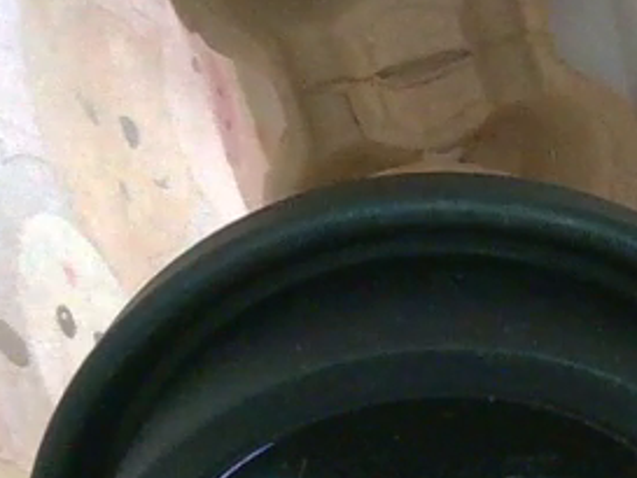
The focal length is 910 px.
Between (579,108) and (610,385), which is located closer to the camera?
(610,385)

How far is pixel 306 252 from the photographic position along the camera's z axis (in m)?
0.09

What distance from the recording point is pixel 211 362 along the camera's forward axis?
0.08 metres

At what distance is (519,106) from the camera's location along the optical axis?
23.0cm

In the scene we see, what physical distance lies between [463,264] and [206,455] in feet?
0.09

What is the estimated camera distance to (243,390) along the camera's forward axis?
2.92 inches

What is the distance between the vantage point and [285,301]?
85mm

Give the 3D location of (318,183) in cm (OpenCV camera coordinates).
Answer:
(0.1, -1.4, 23.8)

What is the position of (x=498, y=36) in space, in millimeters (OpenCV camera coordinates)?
(45, -50, 228)

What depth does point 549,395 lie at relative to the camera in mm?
70

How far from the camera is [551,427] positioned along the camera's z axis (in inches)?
2.87

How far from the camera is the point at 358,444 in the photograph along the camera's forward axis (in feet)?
0.25

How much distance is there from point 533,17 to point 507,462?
0.17 metres

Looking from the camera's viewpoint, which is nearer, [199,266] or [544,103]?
[199,266]

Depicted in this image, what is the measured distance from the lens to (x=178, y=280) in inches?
3.43

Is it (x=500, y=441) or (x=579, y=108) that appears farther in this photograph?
(x=579, y=108)

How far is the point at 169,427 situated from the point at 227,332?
0.038 ft

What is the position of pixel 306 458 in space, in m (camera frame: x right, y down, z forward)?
(-0.001, 0.018, 0.076)

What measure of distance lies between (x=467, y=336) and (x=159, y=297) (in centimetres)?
3.1

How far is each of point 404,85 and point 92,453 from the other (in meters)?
0.15
